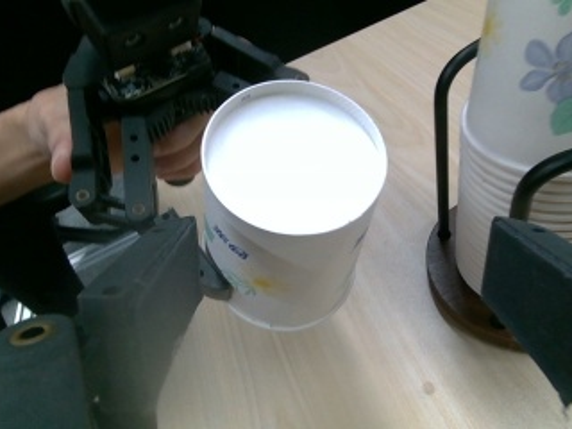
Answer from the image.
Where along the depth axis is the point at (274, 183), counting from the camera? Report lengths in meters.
around 0.11 meters

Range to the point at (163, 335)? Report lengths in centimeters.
around 7 centimeters

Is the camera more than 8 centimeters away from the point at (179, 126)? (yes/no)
yes

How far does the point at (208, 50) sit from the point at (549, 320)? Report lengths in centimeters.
around 18 centimeters

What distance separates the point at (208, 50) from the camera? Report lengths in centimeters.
around 19 centimeters

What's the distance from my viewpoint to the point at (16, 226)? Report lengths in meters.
around 0.40 meters

